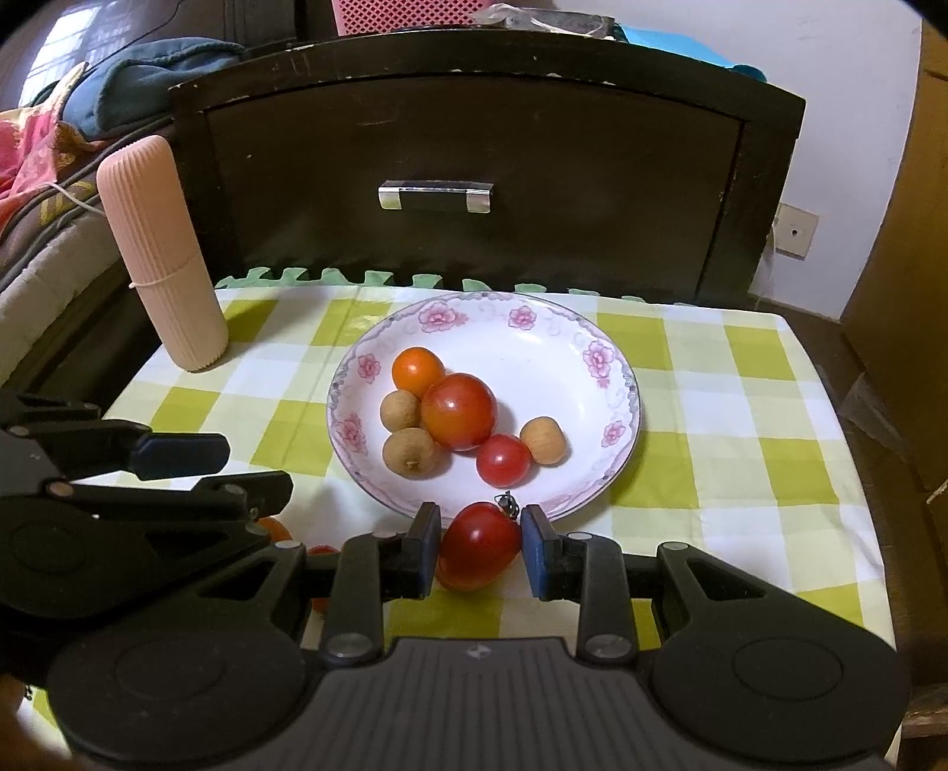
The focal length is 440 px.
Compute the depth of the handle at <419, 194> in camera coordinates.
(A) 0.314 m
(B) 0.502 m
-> (A) 0.314 m
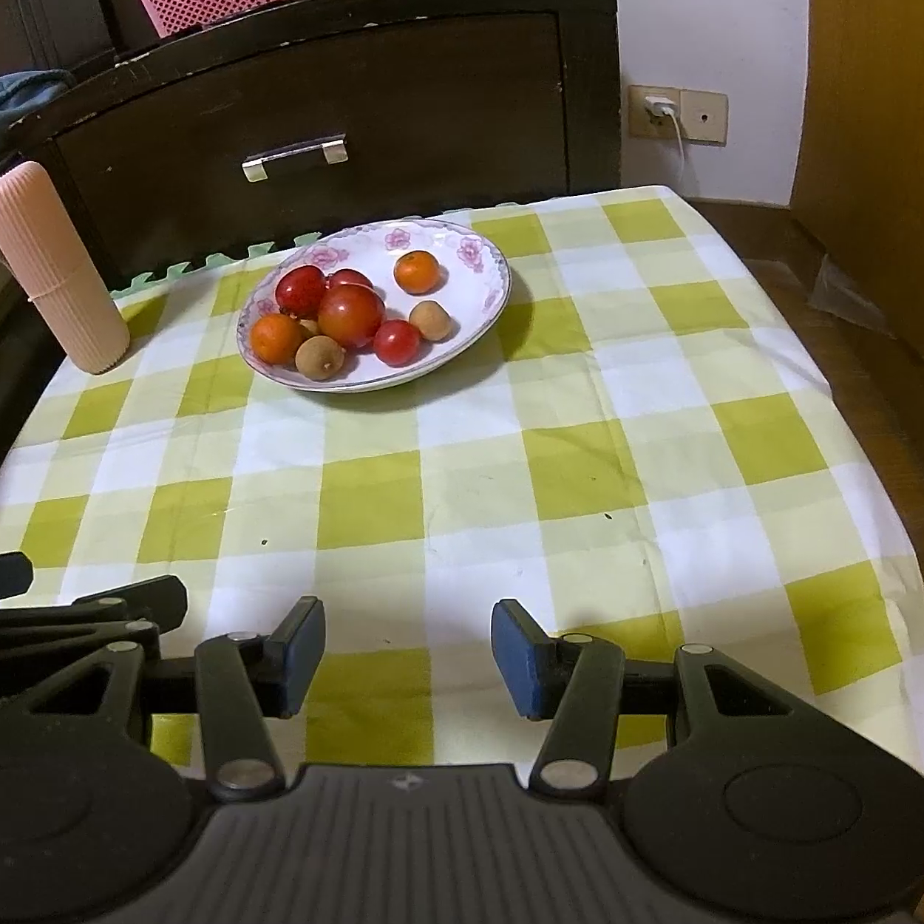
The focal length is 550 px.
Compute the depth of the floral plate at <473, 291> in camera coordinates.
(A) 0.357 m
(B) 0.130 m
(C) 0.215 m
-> (A) 0.357 m
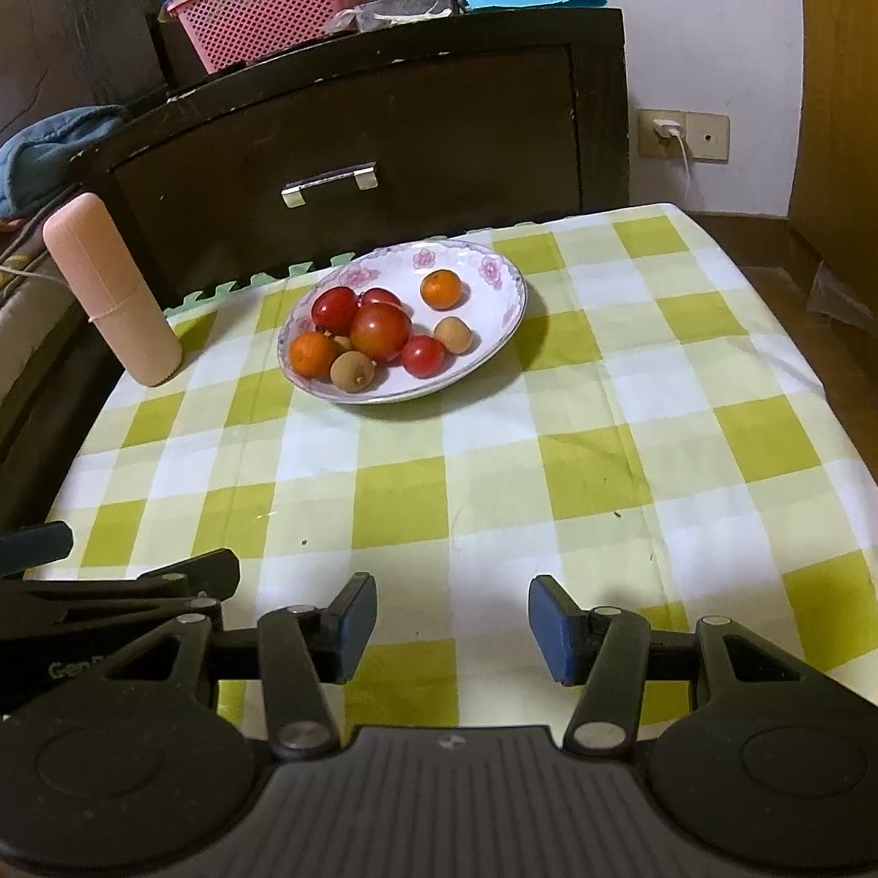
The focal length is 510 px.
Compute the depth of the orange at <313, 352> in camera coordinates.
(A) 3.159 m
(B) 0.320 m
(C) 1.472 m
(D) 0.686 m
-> (B) 0.320 m
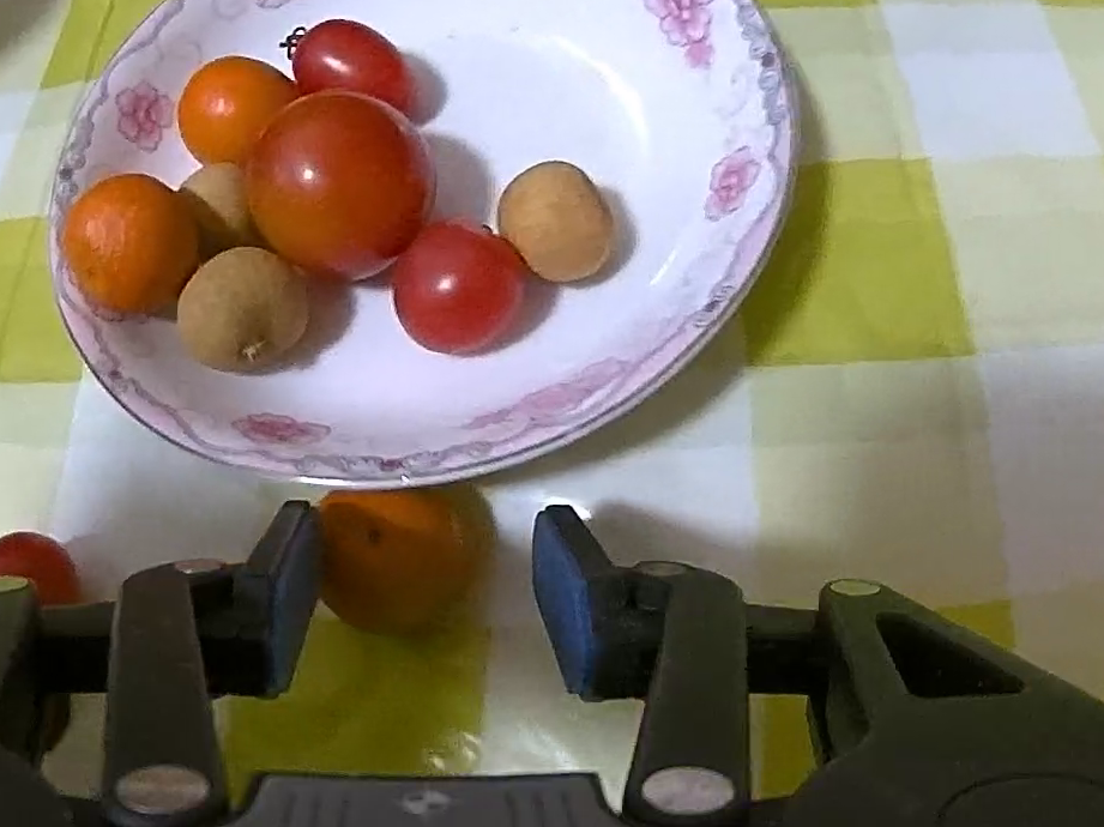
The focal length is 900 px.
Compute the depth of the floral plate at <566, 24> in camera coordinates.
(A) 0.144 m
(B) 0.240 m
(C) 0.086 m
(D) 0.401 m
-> (B) 0.240 m
